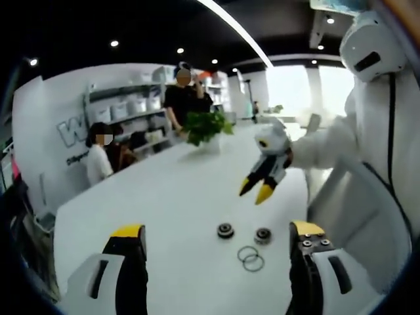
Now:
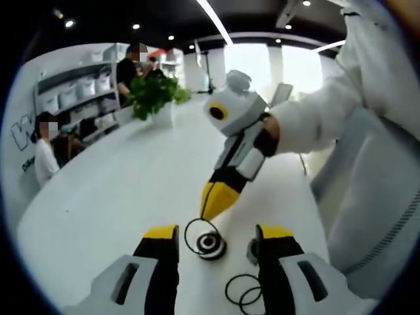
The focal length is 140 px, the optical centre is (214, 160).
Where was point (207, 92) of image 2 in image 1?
[251, 118]
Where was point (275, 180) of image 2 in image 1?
[284, 200]
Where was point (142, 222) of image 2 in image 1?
[198, 216]
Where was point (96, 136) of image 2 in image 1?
[146, 149]
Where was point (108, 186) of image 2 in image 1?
[171, 193]
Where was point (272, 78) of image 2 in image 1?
[311, 100]
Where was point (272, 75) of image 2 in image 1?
[311, 97]
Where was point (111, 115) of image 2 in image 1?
[161, 132]
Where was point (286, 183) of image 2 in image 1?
[290, 203]
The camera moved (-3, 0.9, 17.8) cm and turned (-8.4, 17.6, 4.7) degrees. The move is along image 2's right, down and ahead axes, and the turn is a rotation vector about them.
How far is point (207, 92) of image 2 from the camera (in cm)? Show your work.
Match in image 1: (251, 118)
Lens distortion: too large to triangulate
Depth by eye ≈ 189.7 cm
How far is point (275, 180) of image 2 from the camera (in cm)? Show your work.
Match in image 1: (284, 200)
Lens distortion: too large to triangulate
Depth by eye ≈ 26.8 cm
